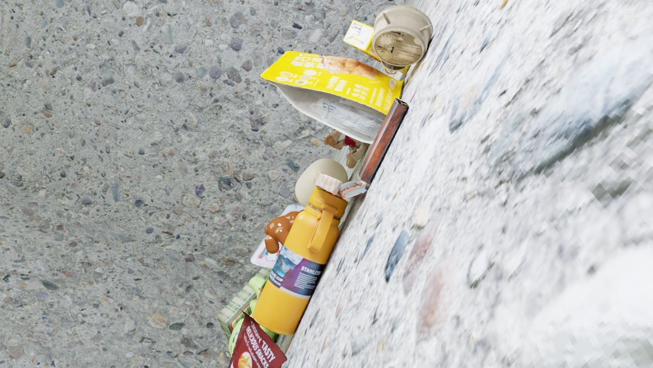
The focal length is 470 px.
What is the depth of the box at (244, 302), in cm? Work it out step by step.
Edges: (269, 269), (224, 334)
True size ≈ 19.6 cm
Apparent size = √((269 - 224)² + (334 - 269)²) = 79 px
Distance = focal length × true size / apparent size = 470 × 19.6 / 79 = 116.6 cm
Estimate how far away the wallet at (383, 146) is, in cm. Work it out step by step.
Edges: (403, 101), (361, 181)
True size ≈ 13.1 cm
Apparent size = √((403 - 361)² + (181 - 101)²) = 90 px
Distance = focal length × true size / apparent size = 470 × 13.1 / 90 = 68.4 cm
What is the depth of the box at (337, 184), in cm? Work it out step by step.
Edges: (315, 180), (366, 191)
True size ≈ 8.4 cm
Apparent size = √((366 - 315)² + (191 - 180)²) = 52 px
Distance = focal length × true size / apparent size = 470 × 8.4 / 52 = 75.9 cm
